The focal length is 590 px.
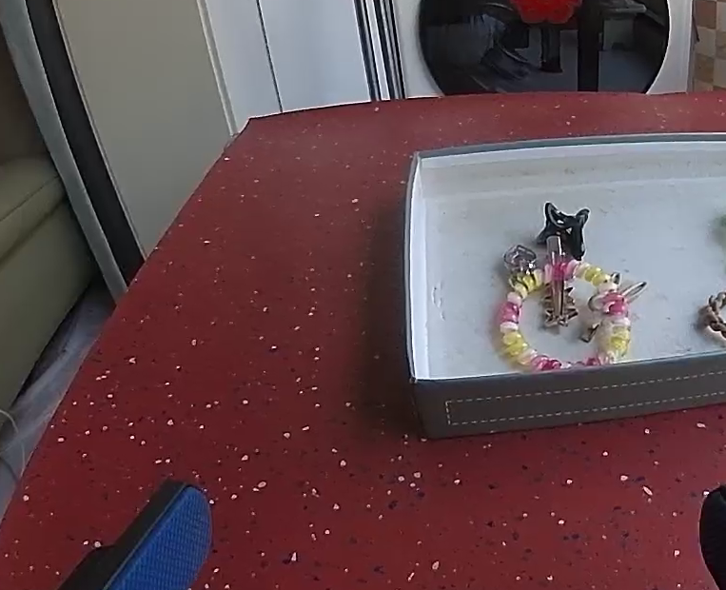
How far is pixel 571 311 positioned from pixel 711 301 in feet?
0.24

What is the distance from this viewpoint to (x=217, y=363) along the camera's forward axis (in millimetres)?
313

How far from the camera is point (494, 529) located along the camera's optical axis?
8.06 inches

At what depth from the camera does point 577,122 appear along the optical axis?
0.47 metres

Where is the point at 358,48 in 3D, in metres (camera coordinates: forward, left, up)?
(1.123, 0.022, 0.501)

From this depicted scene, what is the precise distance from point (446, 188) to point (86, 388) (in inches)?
10.43

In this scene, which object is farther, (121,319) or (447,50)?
(447,50)

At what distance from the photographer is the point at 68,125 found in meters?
0.93

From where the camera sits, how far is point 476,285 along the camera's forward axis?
0.32m

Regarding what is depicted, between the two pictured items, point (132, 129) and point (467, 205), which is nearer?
point (467, 205)

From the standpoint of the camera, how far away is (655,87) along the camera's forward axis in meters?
1.05

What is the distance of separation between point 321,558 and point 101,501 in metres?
0.12

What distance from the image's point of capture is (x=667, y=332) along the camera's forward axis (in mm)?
258

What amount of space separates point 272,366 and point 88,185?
87.8 centimetres

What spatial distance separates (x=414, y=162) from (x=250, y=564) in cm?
26.2

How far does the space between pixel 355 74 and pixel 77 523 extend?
1080 millimetres

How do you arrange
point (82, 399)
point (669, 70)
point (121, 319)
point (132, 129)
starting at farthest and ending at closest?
point (669, 70) → point (132, 129) → point (121, 319) → point (82, 399)

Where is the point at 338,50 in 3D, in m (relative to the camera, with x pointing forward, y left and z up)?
(1.126, 0.062, 0.495)

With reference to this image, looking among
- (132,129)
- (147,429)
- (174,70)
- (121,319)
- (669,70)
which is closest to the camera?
(147,429)

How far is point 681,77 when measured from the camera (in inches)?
41.22

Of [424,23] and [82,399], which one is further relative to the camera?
[424,23]

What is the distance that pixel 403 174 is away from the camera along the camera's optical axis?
44.1 cm

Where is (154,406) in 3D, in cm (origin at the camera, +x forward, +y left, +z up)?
(29.7, 11.3, -5.8)
